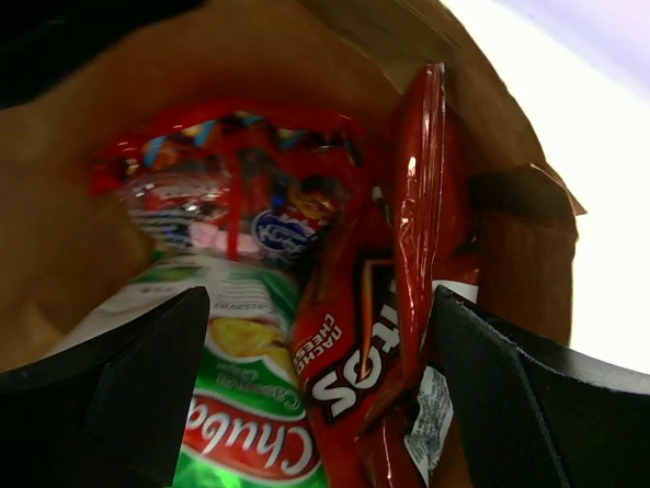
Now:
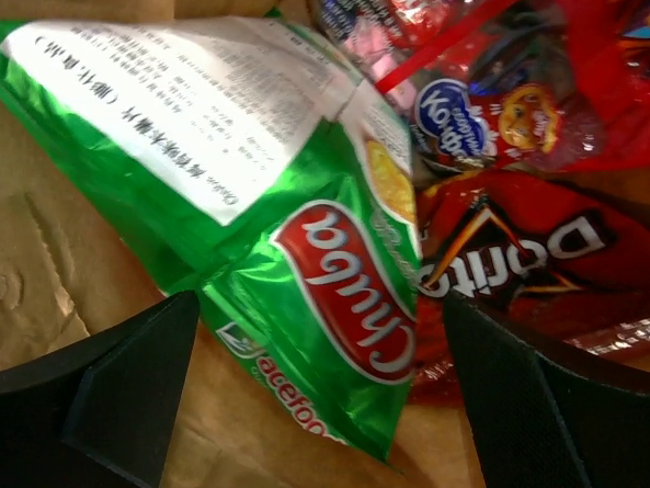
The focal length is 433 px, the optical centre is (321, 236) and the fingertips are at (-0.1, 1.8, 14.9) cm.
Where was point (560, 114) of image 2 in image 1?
[315, 192]
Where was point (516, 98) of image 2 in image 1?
[294, 196]
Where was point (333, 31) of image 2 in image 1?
[179, 247]
